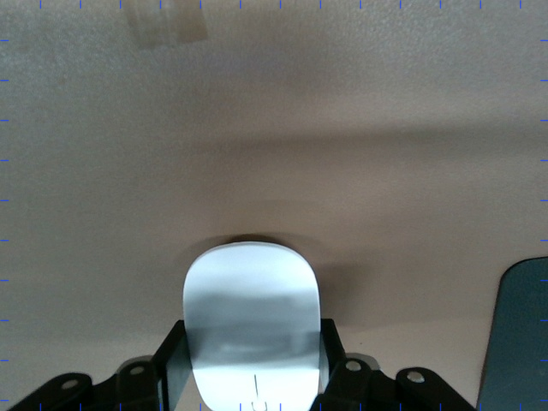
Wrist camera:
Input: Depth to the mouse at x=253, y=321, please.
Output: Its depth is about 14.4cm.
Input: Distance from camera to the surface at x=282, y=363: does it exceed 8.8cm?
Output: yes
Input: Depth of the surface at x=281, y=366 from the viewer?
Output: About 15.3cm.
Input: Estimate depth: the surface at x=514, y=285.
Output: It's about 15.3cm away.
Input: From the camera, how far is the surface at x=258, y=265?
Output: The surface at x=258, y=265 sits about 13.7cm away.
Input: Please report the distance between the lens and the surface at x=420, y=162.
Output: 12.6cm or so.
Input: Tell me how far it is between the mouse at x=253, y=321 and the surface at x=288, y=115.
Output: Around 8.8cm.
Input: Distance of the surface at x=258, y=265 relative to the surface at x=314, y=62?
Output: I'd say 8.0cm.
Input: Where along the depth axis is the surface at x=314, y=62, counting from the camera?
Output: Estimated at 11.0cm.
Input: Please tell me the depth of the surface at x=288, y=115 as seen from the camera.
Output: Approximately 11.8cm.
